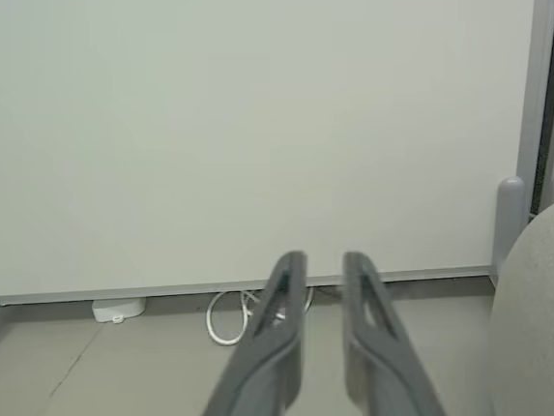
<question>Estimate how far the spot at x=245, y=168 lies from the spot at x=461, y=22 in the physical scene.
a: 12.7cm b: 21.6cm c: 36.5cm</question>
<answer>c: 36.5cm</answer>
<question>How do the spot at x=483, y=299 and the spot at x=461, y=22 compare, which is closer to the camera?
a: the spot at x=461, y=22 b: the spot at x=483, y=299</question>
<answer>a: the spot at x=461, y=22</answer>
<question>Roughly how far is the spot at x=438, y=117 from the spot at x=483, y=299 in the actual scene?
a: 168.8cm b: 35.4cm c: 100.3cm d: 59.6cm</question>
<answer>b: 35.4cm</answer>
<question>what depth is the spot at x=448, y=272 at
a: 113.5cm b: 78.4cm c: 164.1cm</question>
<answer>b: 78.4cm</answer>
